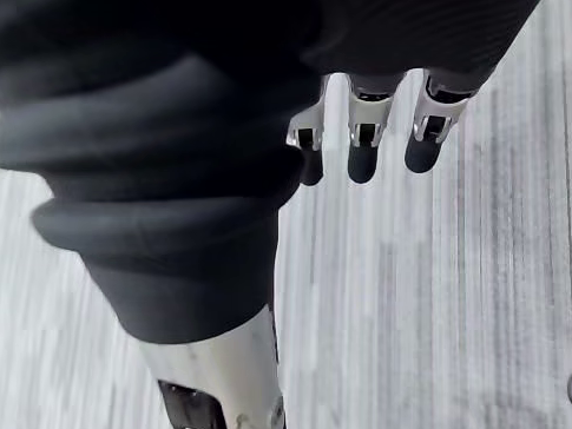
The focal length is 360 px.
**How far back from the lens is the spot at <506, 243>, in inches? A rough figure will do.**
20 in

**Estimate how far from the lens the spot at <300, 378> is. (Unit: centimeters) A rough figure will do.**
67 cm

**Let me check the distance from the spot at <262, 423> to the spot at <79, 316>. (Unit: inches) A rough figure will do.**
57 in

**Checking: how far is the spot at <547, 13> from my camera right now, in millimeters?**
552 mm

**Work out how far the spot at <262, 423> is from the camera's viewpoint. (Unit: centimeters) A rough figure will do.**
7 cm

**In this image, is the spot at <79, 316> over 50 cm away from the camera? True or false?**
true

